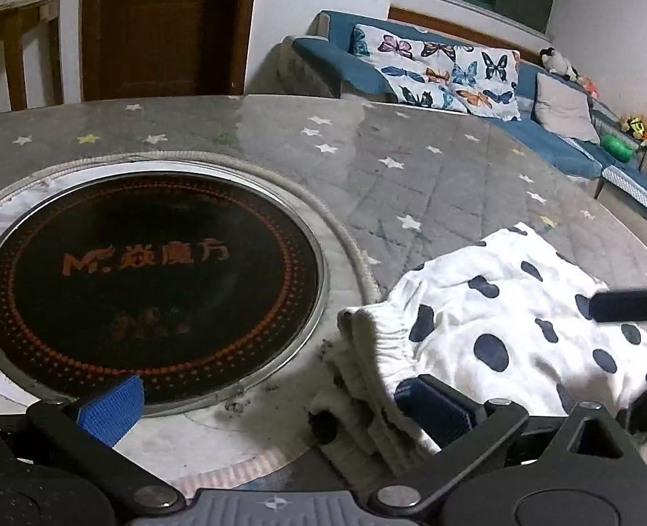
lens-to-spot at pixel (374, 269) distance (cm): 27.5
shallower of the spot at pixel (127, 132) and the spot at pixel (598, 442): spot at pixel (598, 442)
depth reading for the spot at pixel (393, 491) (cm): 6.4
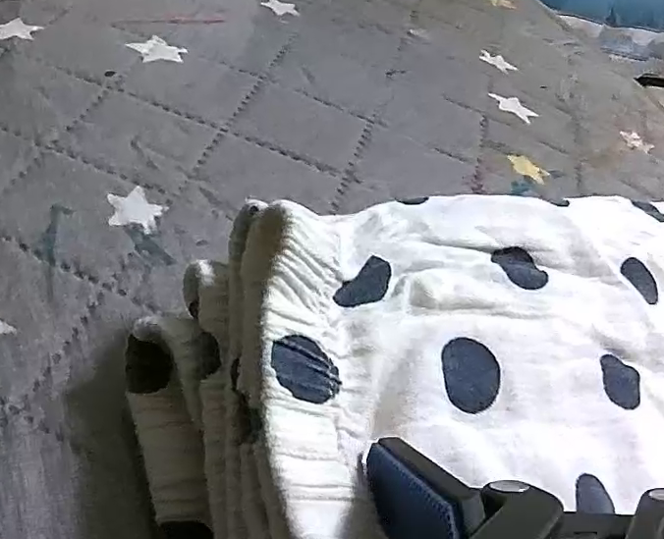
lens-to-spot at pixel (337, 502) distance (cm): 13.1
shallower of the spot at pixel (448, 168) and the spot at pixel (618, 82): spot at pixel (448, 168)
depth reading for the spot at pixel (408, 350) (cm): 18.0
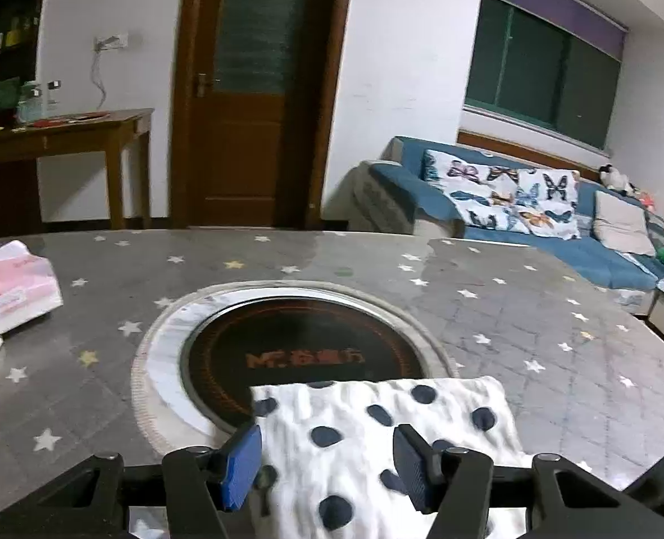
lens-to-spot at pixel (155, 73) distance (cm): 183.7
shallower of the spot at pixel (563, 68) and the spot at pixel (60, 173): spot at pixel (60, 173)
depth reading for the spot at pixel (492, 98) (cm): 296.9
